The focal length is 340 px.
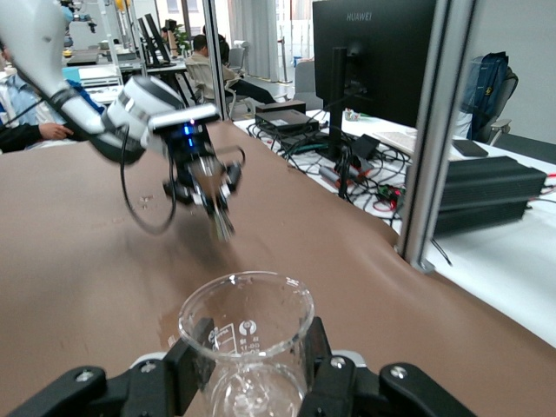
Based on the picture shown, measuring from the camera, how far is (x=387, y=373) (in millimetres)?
107

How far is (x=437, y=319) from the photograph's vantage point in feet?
1.59

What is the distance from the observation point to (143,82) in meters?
0.56

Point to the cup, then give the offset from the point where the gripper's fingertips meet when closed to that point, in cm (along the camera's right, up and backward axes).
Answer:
(248, 304), offset (-0.4, 1.6, 0.7)

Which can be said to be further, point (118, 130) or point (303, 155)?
point (303, 155)

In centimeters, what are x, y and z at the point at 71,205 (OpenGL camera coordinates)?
(-53.2, 1.1, -85.0)

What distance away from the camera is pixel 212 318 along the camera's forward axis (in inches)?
5.86

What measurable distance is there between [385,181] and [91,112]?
71.0 cm

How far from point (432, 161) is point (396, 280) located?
0.20 metres

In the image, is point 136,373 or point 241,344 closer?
point 136,373

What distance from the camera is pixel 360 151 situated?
1034mm

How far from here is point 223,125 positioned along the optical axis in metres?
1.46

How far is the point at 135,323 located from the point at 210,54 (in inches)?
48.07

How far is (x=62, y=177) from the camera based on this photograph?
1.02 m

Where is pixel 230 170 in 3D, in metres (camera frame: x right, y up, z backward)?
(-0.075, 0.060, -0.511)

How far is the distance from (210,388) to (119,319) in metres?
0.45

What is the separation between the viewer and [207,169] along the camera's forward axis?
48.3 centimetres

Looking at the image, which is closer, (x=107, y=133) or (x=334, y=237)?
(x=107, y=133)
